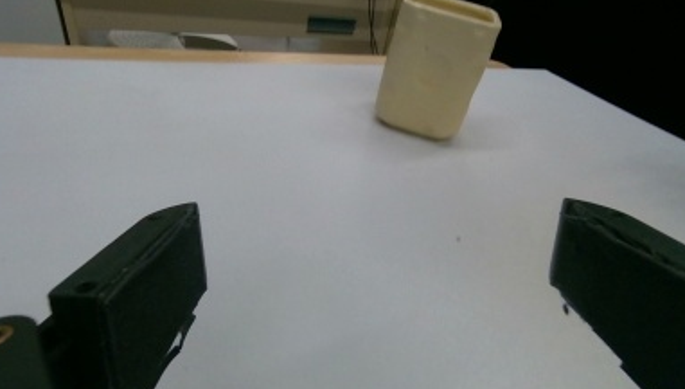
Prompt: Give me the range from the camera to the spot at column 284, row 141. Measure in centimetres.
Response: 31.7cm

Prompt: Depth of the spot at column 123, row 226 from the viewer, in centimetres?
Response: 21.3cm

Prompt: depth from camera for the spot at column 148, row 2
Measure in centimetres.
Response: 122.7cm

